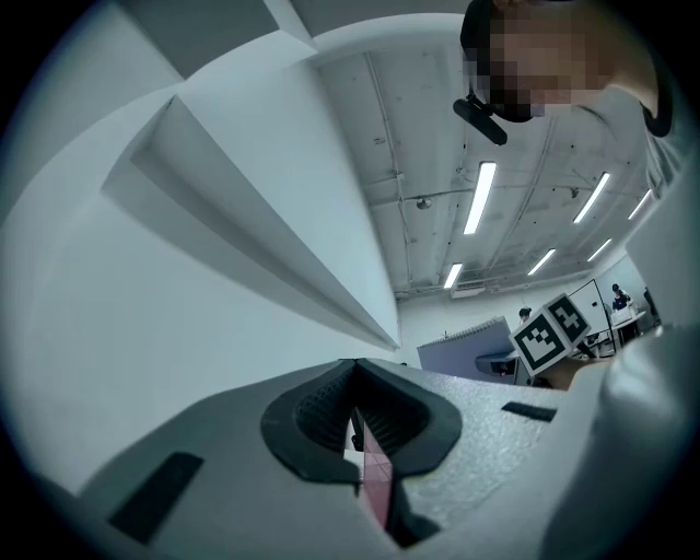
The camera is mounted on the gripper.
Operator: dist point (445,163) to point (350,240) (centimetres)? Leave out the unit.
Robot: 193
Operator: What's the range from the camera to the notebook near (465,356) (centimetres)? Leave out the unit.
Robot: 29
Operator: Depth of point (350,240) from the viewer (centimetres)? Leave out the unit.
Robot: 105
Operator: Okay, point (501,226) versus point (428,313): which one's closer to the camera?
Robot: point (501,226)
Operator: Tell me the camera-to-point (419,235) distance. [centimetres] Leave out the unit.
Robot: 305
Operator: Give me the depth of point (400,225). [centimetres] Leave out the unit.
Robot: 260
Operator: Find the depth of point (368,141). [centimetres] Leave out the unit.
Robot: 147
